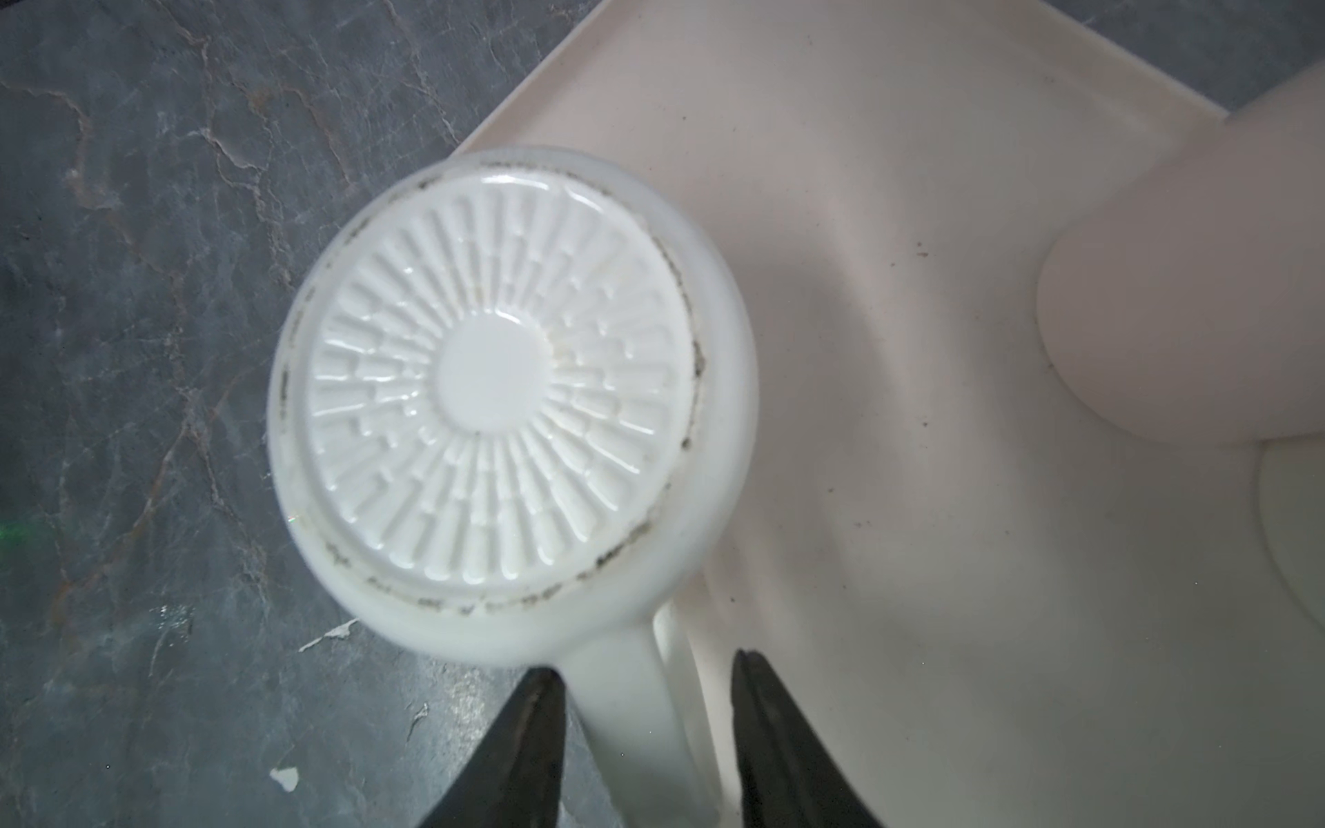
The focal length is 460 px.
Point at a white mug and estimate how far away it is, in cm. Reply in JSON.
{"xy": [513, 398], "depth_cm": 8.0}
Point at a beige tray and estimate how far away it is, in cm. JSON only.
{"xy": [1005, 590], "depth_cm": 14.4}
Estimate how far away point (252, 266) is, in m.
0.195
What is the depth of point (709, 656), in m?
0.149
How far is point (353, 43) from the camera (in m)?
0.210
